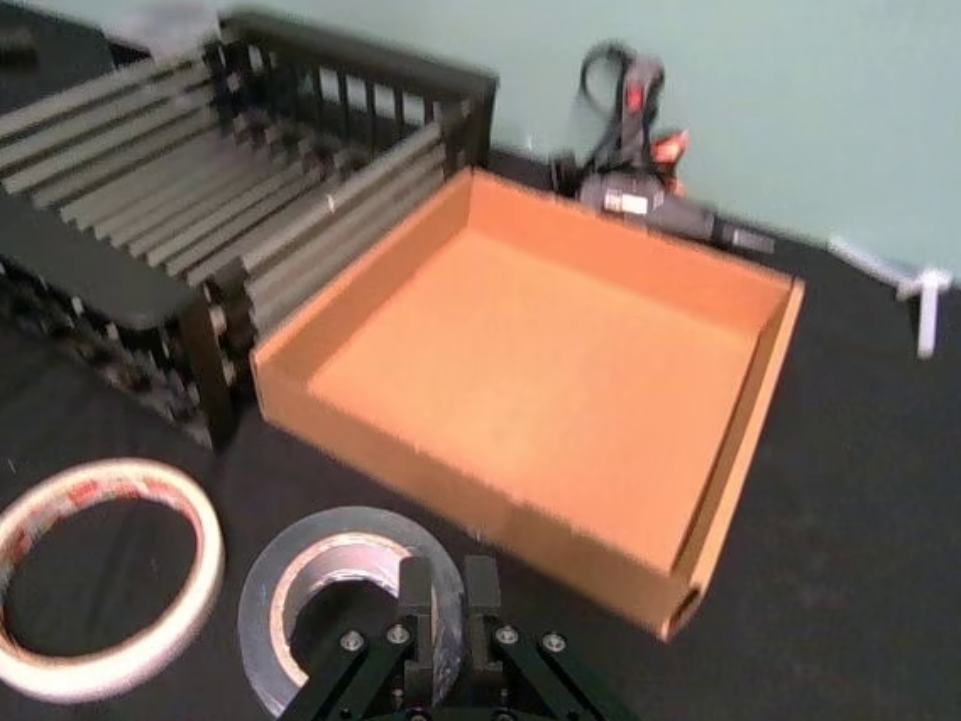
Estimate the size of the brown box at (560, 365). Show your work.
Actual size ≈ 20.3 cm
Endpoints: (363, 257), (747, 468)
Apparent size = √((747 − 363)² + (468 − 257)²) = 438 px
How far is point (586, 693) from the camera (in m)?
0.142
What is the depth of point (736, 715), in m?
0.230
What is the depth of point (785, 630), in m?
0.252
